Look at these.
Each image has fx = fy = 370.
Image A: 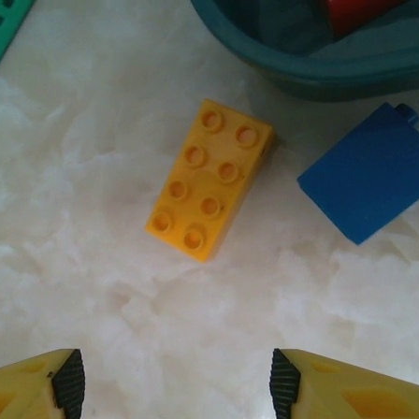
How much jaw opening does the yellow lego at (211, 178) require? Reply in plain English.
roughly 0.03 meters
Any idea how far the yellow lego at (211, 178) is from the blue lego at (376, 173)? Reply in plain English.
0.06 meters
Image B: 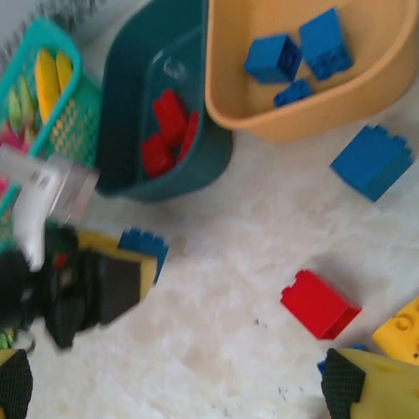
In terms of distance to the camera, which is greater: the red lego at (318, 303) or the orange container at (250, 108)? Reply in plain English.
The orange container.
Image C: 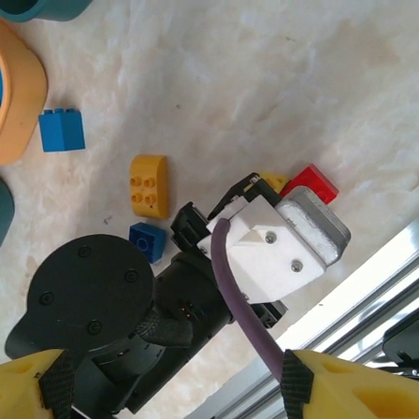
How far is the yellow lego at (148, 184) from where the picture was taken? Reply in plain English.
It's about 0.35 meters away.
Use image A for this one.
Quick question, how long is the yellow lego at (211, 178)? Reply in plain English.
It's about 0.06 meters long.
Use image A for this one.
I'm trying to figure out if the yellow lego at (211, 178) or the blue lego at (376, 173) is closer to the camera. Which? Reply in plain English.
The closer one is the blue lego.
